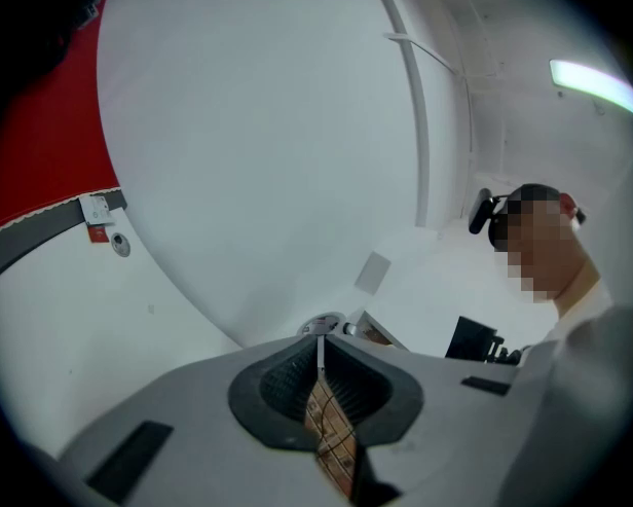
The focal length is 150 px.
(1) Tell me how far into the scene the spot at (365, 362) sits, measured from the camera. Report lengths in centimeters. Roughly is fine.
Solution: Approximately 6 centimeters.
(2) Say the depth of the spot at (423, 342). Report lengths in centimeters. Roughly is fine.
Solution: Its depth is about 60 centimeters.
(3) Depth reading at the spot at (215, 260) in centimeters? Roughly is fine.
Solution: Roughly 43 centimeters.
